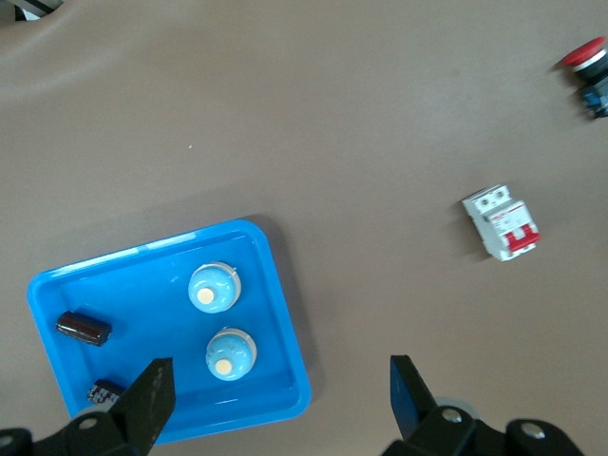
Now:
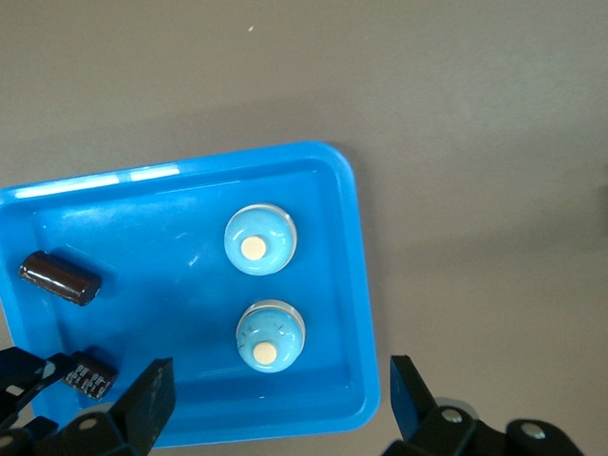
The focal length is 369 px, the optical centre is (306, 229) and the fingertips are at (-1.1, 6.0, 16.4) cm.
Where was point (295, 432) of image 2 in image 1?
[255, 423]
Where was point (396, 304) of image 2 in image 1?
[318, 323]
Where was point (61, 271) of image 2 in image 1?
[83, 323]
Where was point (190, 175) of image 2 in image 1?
[162, 249]
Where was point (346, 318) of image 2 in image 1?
[281, 337]
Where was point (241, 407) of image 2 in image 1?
[215, 408]
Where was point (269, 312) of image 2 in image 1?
[225, 338]
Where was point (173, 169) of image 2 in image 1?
[151, 246]
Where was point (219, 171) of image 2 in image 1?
[181, 244]
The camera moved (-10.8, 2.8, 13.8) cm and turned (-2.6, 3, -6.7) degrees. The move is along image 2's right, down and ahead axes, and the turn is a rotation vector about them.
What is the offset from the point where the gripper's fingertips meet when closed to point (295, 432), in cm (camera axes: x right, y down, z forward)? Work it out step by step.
Same point in image 1: (255, 423)
Lens distortion: small
Corrected for the turn = (255, 423) rotated by (2.6, -3, 6.7) degrees = (215, 396)
Shift in x = 215 - 295 = -80 px
Pixels from centre = 215 - 306 = -91 px
Depth = (focal length * move right - pixels from centre * move ahead) / shift = (369 * (-10.8) - (-91) * 13.8) / (-80) = (-3985.2 - (-1255.8)) / (-80) = -2729.4 / (-80) = 34.1 cm
Right of the camera: about -0.9 cm
Down from the camera: about 19.0 cm
Offset = (right, down, depth) - fingertips = (-0.9, 19.0, 34.1) - (-1.1, 6.0, 16.4) = (0.2, 13.0, 17.7) cm
Is that point where the fingertips would close? no
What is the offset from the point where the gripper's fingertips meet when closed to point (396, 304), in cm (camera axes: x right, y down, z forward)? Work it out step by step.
Same point in image 1: (318, 323)
Lens distortion: small
Corrected for the turn = (318, 323) rotated by (2.6, -3, 6.7) degrees = (289, 305)
Shift in x = 289 - 396 = -107 px
Pixels from centre = 289 - 306 = -17 px
Depth = (focal length * move right - pixels from centre * move ahead) / shift = (369 * (-10.8) - (-17) * 13.8) / (-107) = (-3985.2 - (-234.6)) / (-107) = -3750.6 / (-107) = 35.1 cm
Right of the camera = (x - centre x) * depth / focal length = (396 - 306) * 35.1 / 369 = 8.6 cm
Down from the camera = (y - centre y) * depth / focal length = (304 - 229) * 35.1 / 369 = 7.1 cm
Offset = (right, down, depth) - fingertips = (8.6, 7.1, 35.1) - (-1.1, 6.0, 16.4) = (9.7, 1.1, 18.7) cm
Is that point where the fingertips would close? no
